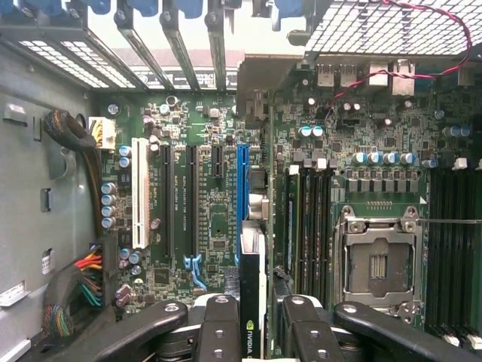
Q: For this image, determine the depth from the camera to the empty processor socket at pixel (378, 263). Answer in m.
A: about 0.250 m
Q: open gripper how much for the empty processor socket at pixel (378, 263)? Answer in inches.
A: about 2.8 in
